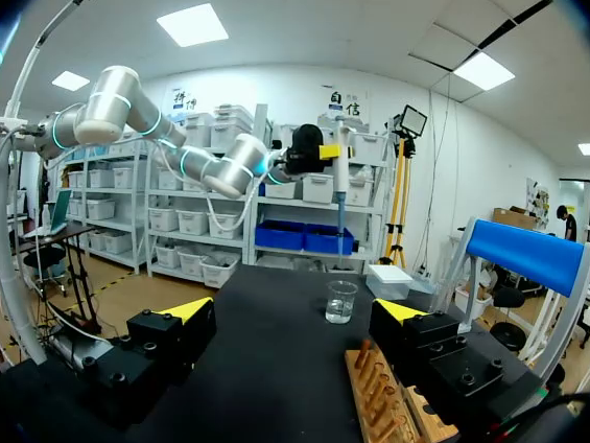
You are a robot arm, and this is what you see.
the spot at pixel (x=372, y=159) observed depth ... 5.9 feet
the spot at pixel (x=406, y=223) observed depth ... 7.8 feet
the spot at pixel (x=368, y=110)–the spot at pixel (x=320, y=292) distance ... 7.7 feet
estimated depth of the spot at pixel (x=368, y=110) ... 7.3 feet
d_depth(the spot at pixel (x=434, y=167), the spot at pixel (x=320, y=292)) ... 5.4 feet
the spot at pixel (x=384, y=126) depth (from camera) ... 7.4 feet
the spot at pixel (x=418, y=160) camera range ... 7.5 feet
